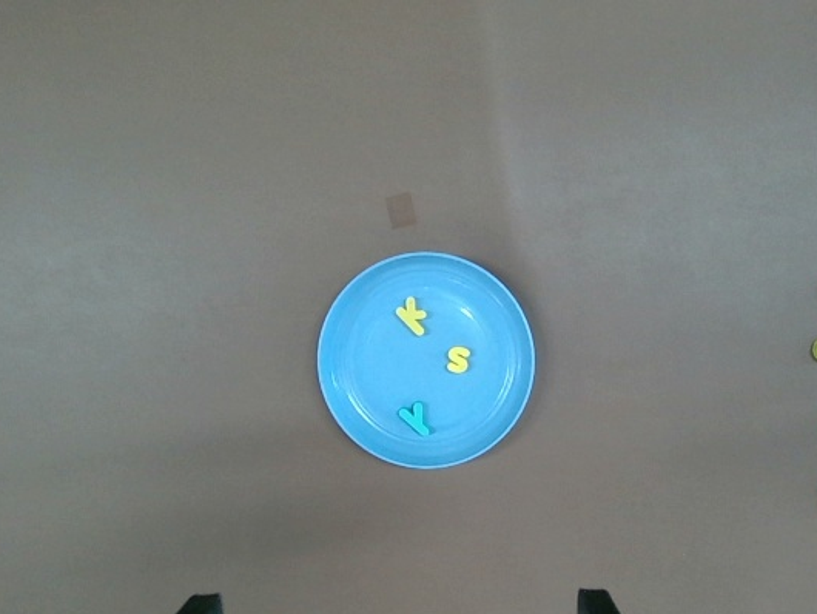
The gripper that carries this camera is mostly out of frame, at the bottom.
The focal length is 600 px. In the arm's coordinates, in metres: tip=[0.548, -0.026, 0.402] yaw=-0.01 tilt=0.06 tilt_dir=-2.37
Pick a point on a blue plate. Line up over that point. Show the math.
Blue plate: pixel (427, 392)
Spot straight below the gripper: (448, 388)
Offset right in the image ≈ -0.019 m
Offset up in the image ≈ -0.004 m
Image right, in the arm's axes = (cos(yaw), sin(yaw)) = (cos(-0.01), sin(-0.01)) = (1.000, -0.010)
Image up, in the arm's axes = (-sin(yaw), cos(yaw)) = (0.010, 1.000)
Move = offset right × image right + offset up × image up = -0.019 × (1.000, -0.010) + (-0.004) × (0.010, 1.000) = (-0.019, -0.004) m
Goal = tip + move = (0.548, -0.026) + (-0.019, -0.004) = (0.529, -0.030) m
Length of the move = √((-0.019)² + (-0.004)²) = 0.019 m
Already lined up (within 0.02 m)? 0.019 < 0.02, so yes
